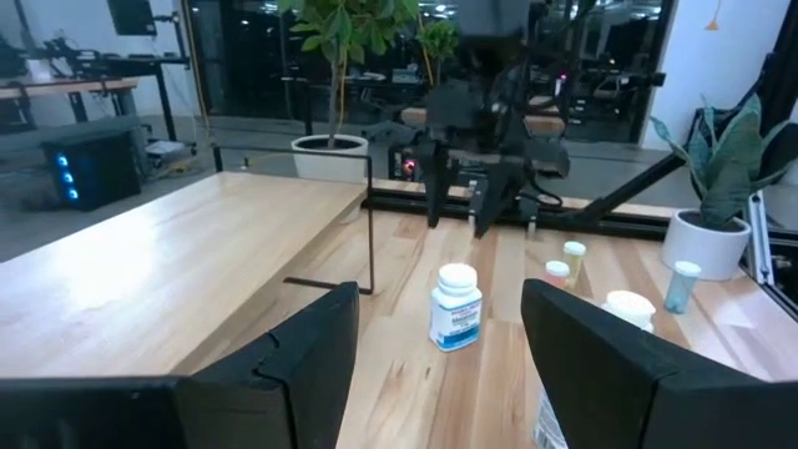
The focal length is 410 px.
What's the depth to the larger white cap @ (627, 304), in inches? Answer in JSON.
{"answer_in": 14.5}

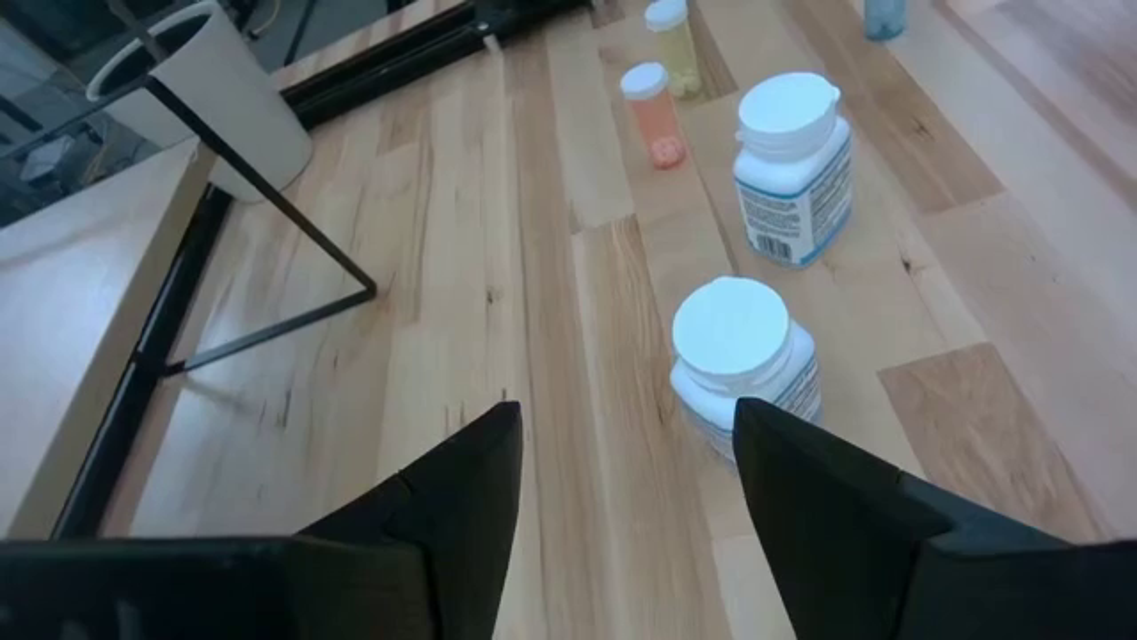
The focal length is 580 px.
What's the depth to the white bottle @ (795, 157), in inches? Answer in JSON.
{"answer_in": 9.8}

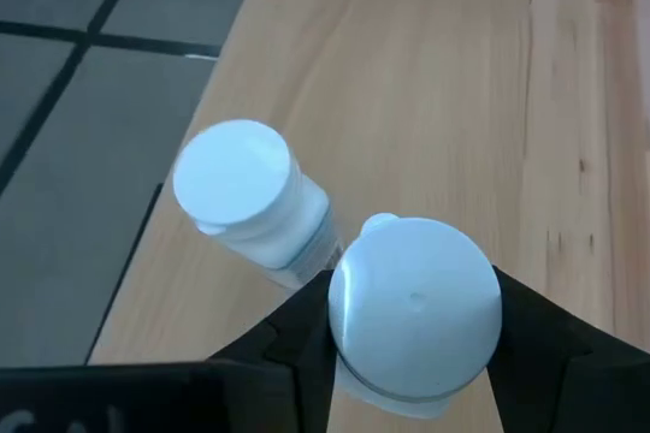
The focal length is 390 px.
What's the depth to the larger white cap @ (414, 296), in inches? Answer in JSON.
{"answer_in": 3.5}

